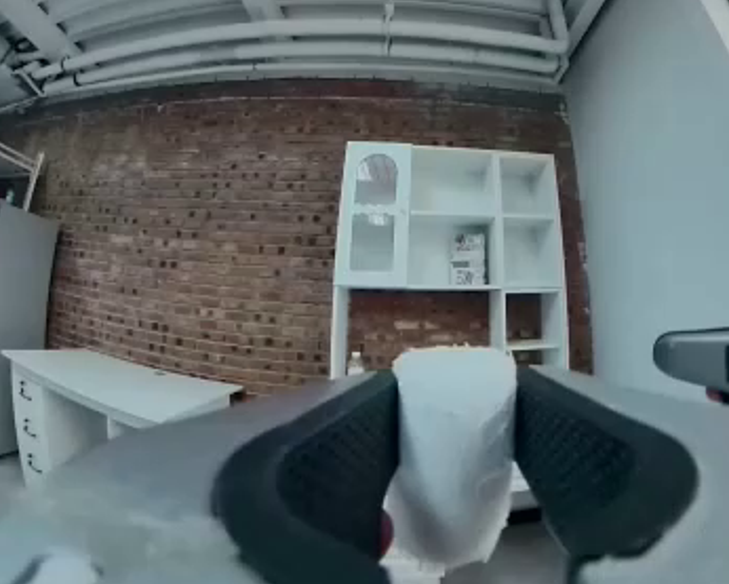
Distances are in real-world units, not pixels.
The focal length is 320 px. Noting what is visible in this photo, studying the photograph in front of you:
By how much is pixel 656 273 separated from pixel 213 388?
6.531 ft

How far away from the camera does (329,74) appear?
1593 mm

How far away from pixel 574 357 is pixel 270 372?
150.8cm

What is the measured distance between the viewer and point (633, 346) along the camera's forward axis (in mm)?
1127

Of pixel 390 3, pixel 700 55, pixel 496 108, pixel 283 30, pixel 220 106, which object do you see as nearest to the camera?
pixel 700 55

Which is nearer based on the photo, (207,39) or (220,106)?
(207,39)

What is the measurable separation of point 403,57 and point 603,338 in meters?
1.839

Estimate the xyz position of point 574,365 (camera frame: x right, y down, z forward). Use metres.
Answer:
(1.037, 0.435, 1.438)

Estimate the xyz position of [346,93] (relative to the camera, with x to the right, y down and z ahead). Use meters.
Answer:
(-0.149, -1.120, 1.613)

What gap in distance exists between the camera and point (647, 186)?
36.28 inches

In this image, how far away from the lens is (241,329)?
1648 millimetres

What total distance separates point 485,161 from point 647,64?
86.8 centimetres

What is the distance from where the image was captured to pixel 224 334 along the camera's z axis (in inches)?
65.31

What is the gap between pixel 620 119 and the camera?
996 millimetres

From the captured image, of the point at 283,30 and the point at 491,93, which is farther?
the point at 491,93

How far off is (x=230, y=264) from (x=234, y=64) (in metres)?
1.151

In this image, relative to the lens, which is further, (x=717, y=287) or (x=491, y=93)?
(x=491, y=93)

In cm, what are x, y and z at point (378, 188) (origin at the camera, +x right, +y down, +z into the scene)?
(4.7, -42.1, 126.8)

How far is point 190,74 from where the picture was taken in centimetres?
160.0

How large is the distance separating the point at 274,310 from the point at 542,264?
1306mm

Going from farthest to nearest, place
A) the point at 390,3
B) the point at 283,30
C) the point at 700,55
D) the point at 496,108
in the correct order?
1. the point at 496,108
2. the point at 283,30
3. the point at 390,3
4. the point at 700,55

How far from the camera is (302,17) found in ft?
4.882

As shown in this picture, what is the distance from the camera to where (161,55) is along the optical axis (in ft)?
4.912
